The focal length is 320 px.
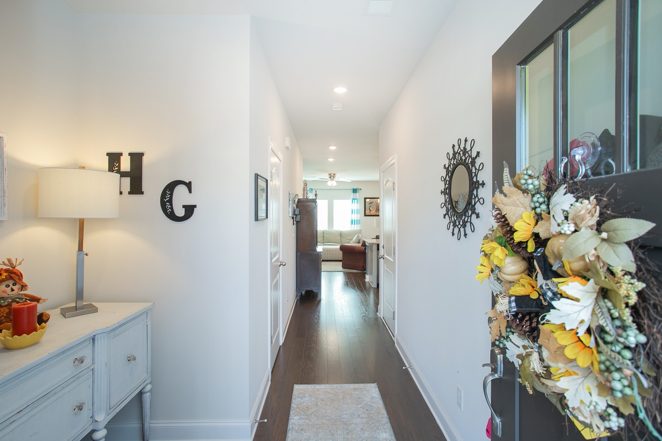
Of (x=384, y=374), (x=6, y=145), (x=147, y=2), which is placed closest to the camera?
(x=6, y=145)

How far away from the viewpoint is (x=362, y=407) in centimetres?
230

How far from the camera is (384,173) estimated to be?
13.6 feet

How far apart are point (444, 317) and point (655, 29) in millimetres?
1784

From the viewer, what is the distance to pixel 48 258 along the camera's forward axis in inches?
69.2

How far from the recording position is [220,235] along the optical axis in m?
1.95

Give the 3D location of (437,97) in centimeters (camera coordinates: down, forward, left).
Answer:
(-85, 220, -74)

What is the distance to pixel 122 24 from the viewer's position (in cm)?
197

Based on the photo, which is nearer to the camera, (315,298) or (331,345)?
(331,345)

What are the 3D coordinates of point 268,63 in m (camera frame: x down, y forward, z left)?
(-1.28, 2.61, 0.51)

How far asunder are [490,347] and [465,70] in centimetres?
145

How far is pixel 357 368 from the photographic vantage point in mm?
2896

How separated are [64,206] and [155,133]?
664mm

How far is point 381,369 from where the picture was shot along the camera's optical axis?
9.41ft

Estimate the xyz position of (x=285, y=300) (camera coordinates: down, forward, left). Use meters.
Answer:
(0.97, 3.86, 0.55)

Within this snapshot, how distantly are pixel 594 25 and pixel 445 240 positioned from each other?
1.46 m

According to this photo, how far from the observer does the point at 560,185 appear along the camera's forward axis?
0.65 meters

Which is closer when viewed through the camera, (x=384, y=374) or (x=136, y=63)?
(x=136, y=63)

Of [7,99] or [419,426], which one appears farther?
[419,426]

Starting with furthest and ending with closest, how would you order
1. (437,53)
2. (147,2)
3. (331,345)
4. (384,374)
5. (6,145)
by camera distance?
(331,345) → (384,374) → (437,53) → (147,2) → (6,145)

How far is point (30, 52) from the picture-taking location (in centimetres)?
164

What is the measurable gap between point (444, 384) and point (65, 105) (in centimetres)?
289

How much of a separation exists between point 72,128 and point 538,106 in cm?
240
